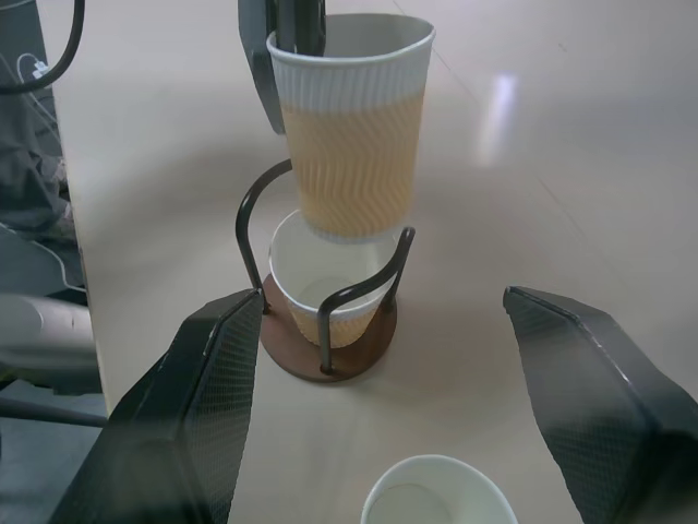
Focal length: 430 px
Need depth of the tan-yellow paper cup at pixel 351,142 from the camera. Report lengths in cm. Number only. 16.4
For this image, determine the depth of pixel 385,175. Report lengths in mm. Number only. 179
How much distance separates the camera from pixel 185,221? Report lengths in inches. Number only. 14.2
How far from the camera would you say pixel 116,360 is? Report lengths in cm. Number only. 30.2
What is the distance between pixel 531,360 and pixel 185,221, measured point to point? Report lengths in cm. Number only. 32.4
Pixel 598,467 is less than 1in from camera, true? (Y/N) N.
